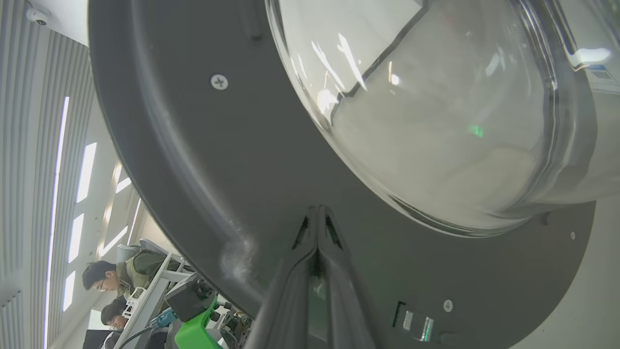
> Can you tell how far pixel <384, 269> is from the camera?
11.0 cm
